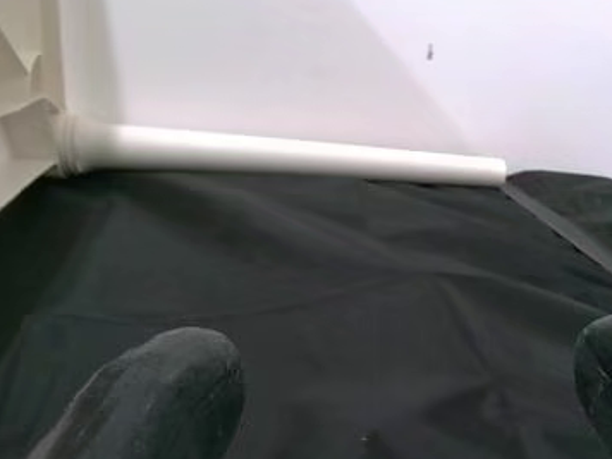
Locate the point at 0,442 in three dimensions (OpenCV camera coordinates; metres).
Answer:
(-0.100, 0.070, 0.232)

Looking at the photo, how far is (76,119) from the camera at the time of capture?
1.962 ft

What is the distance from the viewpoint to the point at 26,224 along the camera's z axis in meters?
0.451

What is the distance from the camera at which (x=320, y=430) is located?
0.808 feet

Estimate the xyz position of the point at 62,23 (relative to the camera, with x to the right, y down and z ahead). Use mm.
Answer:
(-198, -168, 600)

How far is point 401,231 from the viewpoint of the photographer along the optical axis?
493mm

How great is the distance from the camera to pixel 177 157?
0.602m

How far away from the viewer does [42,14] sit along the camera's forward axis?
1.812ft

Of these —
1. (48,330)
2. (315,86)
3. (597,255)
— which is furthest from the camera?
(315,86)

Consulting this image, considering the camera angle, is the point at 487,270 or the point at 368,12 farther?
the point at 368,12

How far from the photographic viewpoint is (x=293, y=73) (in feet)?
2.096

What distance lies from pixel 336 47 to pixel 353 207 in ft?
0.573

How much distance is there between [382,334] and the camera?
12.85 inches

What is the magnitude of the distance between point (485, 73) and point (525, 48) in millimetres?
42

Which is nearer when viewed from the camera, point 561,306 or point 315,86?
point 561,306

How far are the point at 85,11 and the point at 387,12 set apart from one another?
257 millimetres

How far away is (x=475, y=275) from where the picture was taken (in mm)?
410

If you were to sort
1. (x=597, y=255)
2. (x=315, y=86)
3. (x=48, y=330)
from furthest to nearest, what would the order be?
(x=315, y=86), (x=597, y=255), (x=48, y=330)

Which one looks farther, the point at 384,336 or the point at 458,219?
the point at 458,219

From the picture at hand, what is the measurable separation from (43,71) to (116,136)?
0.240 feet

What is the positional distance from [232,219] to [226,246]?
0.057 metres

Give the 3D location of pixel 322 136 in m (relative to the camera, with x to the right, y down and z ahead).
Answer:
(0.016, -0.085, 0.656)
